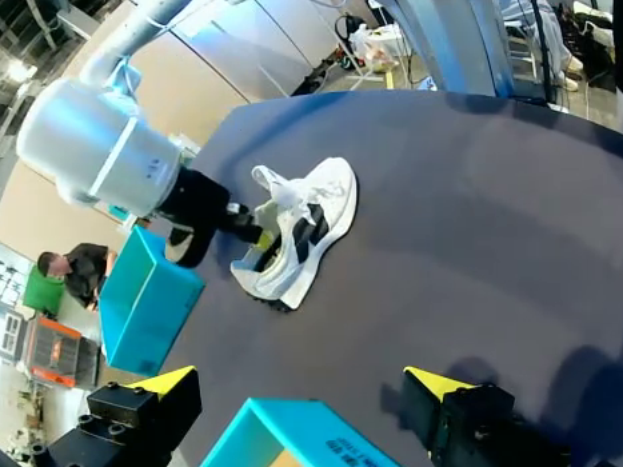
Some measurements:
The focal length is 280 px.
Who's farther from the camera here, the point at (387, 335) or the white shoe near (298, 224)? The white shoe near (298, 224)
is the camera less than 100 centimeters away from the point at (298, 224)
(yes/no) Yes
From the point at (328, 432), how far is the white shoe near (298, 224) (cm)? About 29.0 centimeters
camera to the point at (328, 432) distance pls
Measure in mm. About 261 millimeters
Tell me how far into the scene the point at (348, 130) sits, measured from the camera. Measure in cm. About 62.3 centimeters
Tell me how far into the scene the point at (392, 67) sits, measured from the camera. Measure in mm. About 2072 millimeters
